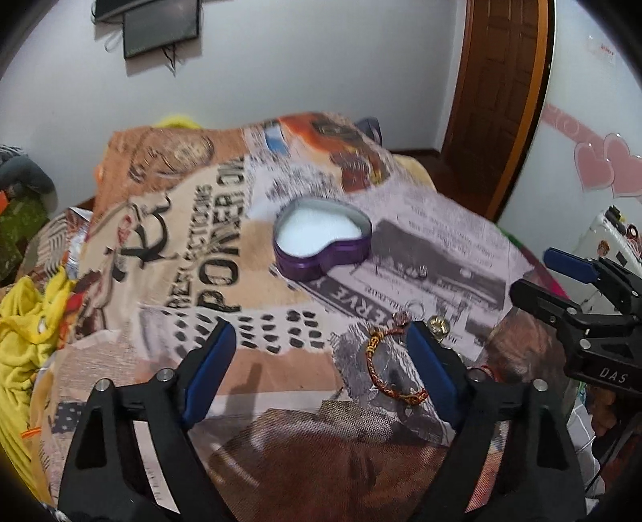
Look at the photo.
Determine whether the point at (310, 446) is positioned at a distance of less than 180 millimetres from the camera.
Yes.

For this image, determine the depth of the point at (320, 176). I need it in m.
0.374 metres.

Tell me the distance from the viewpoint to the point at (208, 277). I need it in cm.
21.4 centimetres.

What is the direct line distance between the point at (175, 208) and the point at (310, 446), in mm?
301 millimetres.

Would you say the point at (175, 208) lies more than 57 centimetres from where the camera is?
No.

